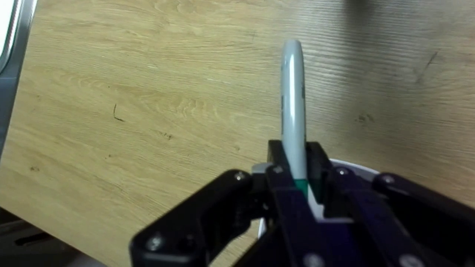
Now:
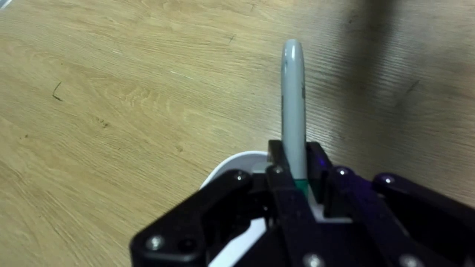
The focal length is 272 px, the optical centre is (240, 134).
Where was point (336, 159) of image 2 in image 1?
[368, 137]
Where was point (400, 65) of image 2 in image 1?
[419, 38]
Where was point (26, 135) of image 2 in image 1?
[109, 155]
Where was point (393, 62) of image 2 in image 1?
[411, 36]
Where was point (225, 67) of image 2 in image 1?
[255, 66]
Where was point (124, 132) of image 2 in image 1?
[187, 140]
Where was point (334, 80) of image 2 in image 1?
[357, 64]
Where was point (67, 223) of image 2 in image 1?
hidden
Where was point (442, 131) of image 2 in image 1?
[457, 100]
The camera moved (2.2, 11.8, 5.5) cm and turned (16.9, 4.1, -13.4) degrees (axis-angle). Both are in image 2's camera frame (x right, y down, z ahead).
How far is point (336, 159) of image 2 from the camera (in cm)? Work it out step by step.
Match in image 1: (368, 137)
Lens distortion: small
Corrected for the turn = (368, 137) rotated by (-16.9, -4.1, 13.4) degrees = (338, 247)
Shift in y = 247 - 159 = 88 px
Pixels from centre = 247 - 134 = 113 px
Depth = (focal length * move down - pixels from centre * move ahead) / shift = (272 * 11.8 - 113 * 5.5) / 88 = (3209.6 - 621.5) / 88 = 2588.1 / 88 = 29.4 cm
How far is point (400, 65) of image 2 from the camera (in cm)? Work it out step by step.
Match in image 1: (419, 38)
Lens distortion: small
Corrected for the turn = (419, 38) rotated by (-16.9, -4.1, 13.4) degrees = (394, 161)
Shift in y = 161 - 65 = 96 px
Pixels from centre = 161 - 134 = 27 px
Depth = (focal length * move down - pixels from centre * move ahead) / shift = (272 * 11.8 - 27 * 5.5) / 96 = (3209.6 - 148.5) / 96 = 3061.1 / 96 = 31.9 cm
